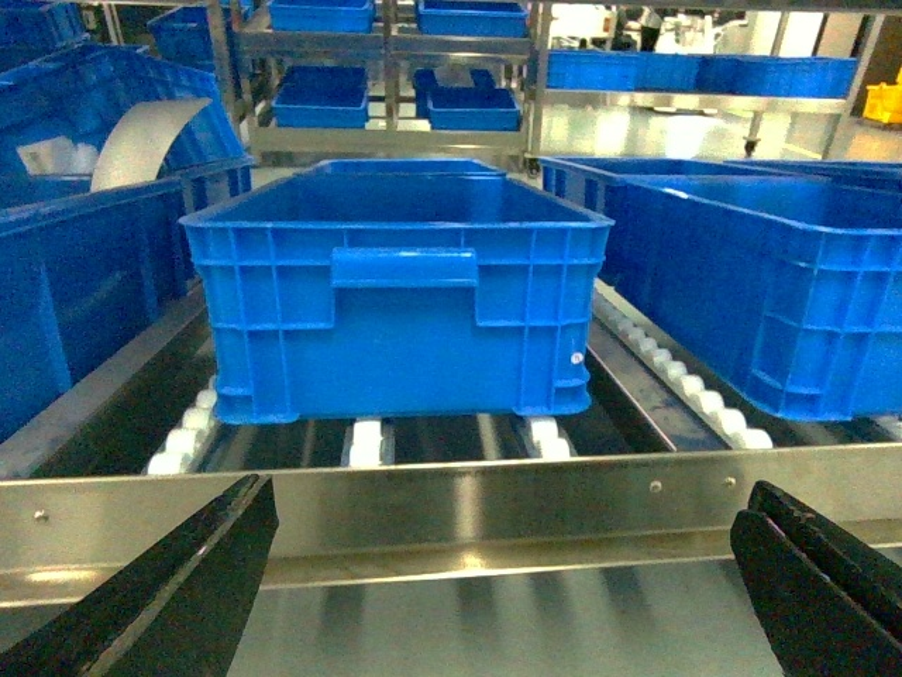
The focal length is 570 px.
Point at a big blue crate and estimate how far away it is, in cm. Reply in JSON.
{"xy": [371, 295], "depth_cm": 43.5}
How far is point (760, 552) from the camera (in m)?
0.095
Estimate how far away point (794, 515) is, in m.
0.088
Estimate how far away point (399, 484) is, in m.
0.388
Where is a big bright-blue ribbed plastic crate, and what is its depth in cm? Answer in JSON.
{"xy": [771, 275], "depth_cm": 48.7}
